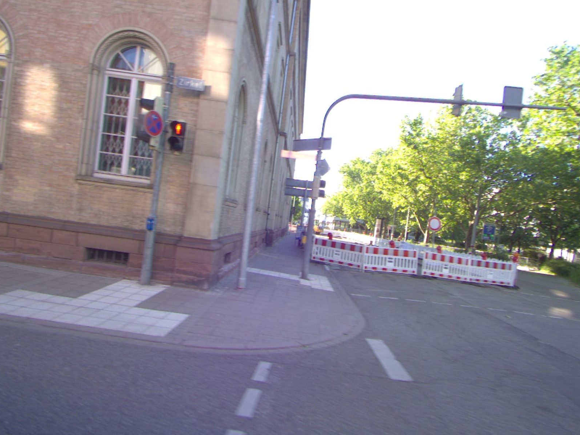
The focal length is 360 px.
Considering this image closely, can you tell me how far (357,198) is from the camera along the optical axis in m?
64.9

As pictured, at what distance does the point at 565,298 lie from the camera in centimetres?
1428

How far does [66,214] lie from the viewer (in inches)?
275

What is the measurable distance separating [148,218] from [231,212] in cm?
269

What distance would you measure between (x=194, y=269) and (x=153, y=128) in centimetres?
253

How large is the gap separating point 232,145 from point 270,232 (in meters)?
10.5

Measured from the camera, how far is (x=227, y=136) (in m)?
7.17

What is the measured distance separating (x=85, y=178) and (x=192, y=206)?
6.90 ft

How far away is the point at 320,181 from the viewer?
10108mm

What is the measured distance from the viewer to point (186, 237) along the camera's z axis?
6.86 m

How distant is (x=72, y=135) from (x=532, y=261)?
132 feet

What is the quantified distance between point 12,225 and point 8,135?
65.5 inches

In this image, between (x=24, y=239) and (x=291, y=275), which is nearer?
(x=24, y=239)

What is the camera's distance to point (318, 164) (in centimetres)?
1045

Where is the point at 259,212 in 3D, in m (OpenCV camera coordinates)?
(-1.29, -0.19, 15.03)

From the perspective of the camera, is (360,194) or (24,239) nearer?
(24,239)

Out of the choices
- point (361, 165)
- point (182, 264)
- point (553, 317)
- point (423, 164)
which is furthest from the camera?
point (361, 165)

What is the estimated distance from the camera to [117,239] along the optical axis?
6903mm

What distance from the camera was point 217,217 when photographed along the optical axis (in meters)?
7.16

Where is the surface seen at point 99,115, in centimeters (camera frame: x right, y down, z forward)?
(-375, -192, 719)

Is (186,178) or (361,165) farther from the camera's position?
(361,165)

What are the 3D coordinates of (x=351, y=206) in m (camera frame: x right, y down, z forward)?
(11.78, -2.09, 67.83)

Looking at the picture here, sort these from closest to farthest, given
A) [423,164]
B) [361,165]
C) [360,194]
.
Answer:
[423,164] → [360,194] → [361,165]
